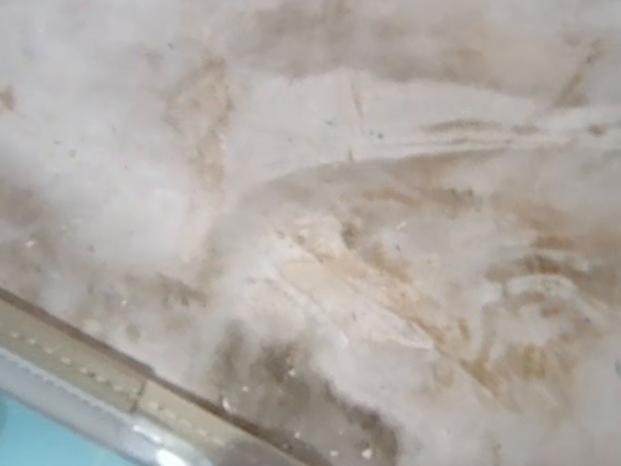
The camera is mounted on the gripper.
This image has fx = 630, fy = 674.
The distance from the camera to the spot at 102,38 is 4.2 inches.
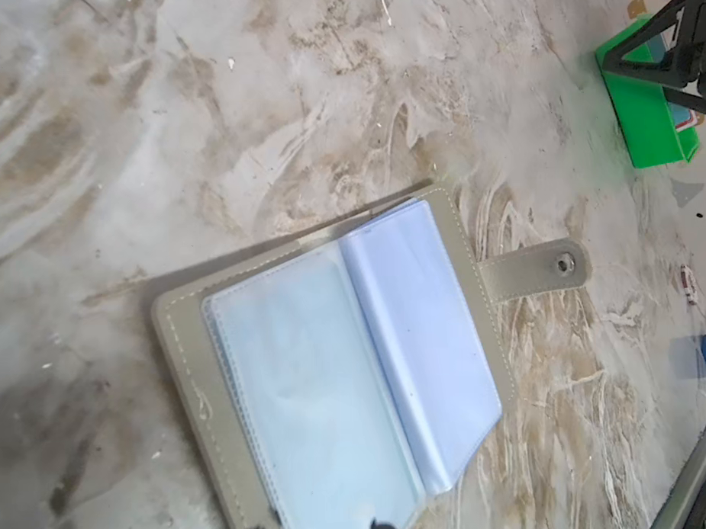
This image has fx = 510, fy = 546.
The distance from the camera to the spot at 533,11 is 15.9 inches.
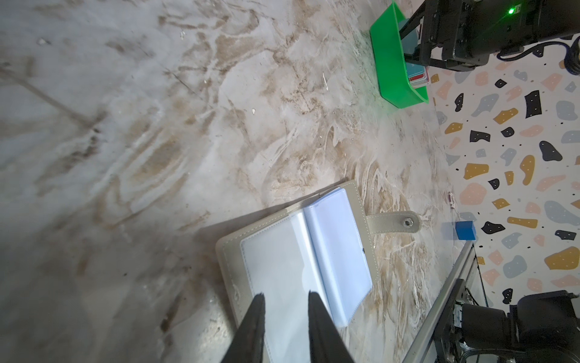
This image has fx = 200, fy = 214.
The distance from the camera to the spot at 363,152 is 9.9 inches.
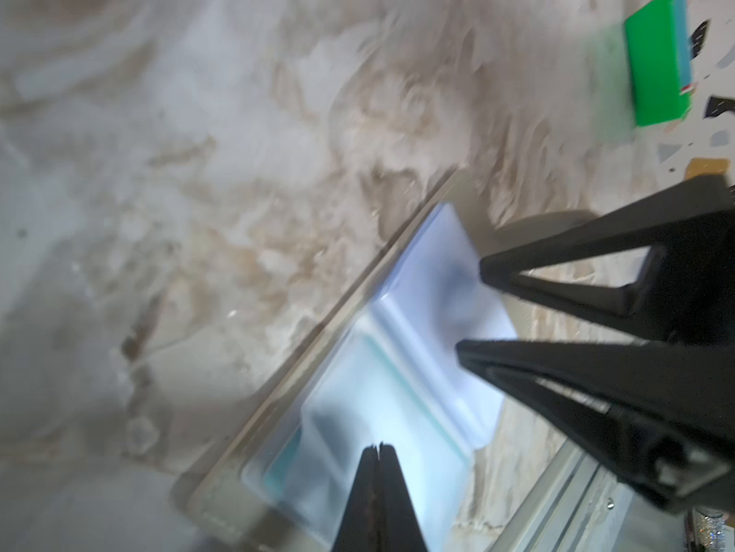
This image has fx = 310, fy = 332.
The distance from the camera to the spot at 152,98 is 3.2 inches.
